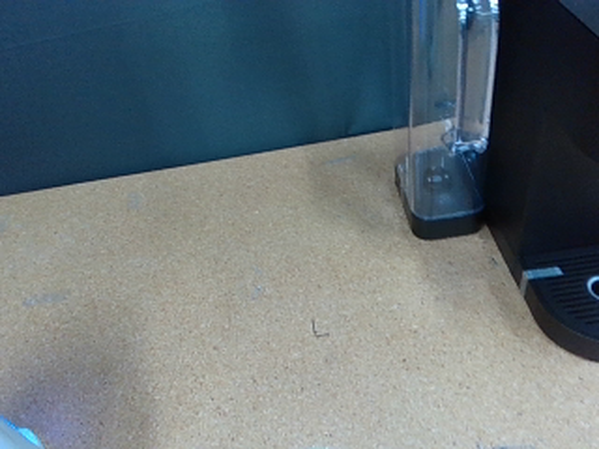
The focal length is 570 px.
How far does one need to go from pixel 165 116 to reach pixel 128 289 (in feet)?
0.784

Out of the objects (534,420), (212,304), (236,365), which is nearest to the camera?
(534,420)

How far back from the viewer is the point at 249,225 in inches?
26.02

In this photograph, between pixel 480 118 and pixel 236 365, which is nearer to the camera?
pixel 480 118

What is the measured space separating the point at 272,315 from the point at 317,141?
0.301m

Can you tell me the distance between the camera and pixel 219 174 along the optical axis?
740 millimetres

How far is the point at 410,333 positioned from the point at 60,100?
500mm

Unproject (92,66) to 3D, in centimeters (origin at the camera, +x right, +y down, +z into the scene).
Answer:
(-25.5, -18.6, 68.2)

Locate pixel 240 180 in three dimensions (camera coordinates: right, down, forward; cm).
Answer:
(-8.6, -5.5, 72.4)

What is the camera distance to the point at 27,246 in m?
0.681

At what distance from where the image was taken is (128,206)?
713 mm

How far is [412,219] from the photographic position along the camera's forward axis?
60.8cm

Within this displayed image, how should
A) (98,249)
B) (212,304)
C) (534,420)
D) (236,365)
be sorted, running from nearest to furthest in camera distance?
(534,420) → (236,365) → (212,304) → (98,249)

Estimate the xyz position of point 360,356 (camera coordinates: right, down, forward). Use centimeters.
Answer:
(4.6, 11.9, 51.5)

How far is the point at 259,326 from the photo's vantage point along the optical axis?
0.553 m

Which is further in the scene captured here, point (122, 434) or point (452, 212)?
point (452, 212)

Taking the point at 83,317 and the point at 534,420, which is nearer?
the point at 534,420

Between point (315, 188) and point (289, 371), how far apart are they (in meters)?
0.256

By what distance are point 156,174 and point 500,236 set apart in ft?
1.438

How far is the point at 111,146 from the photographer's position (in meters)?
0.748

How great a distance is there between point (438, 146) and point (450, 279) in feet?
0.435

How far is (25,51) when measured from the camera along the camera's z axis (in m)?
0.661

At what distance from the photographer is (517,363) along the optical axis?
19.37 inches
